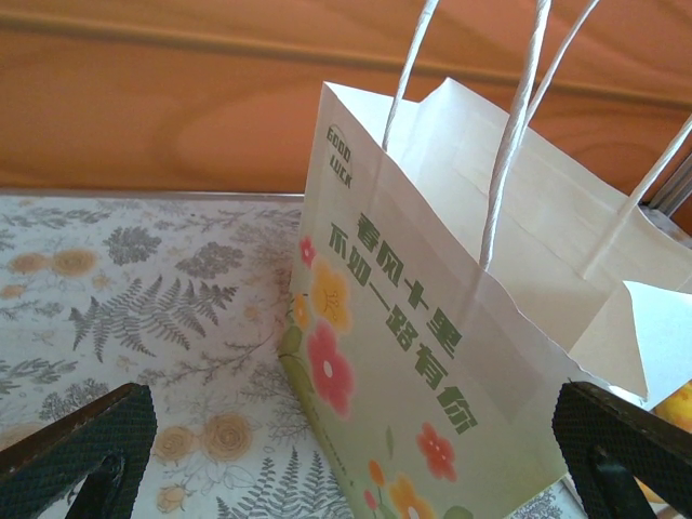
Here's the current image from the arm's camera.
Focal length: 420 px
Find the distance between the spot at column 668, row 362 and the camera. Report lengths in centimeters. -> 16
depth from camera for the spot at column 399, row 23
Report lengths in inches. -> 20
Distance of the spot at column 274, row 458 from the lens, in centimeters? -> 34
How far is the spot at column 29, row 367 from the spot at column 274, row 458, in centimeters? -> 22
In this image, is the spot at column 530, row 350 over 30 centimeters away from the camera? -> no
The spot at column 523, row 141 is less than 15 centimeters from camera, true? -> no
